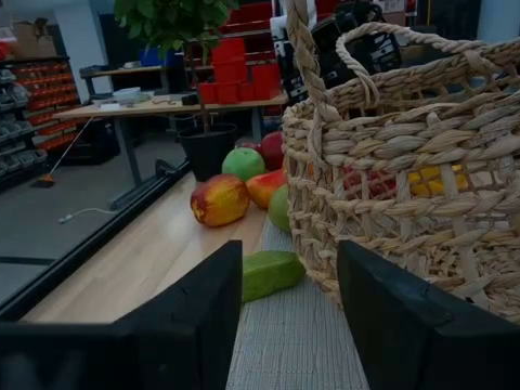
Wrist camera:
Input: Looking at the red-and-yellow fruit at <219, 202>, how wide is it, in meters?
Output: Approximately 0.087 meters
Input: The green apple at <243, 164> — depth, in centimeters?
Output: Approximately 62.7 centimeters
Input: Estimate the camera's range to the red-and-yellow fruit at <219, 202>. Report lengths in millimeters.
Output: Approximately 515 millimeters
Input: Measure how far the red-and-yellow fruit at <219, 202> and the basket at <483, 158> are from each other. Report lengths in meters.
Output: Approximately 0.388 meters
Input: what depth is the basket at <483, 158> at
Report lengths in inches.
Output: Approximately 6.6 inches
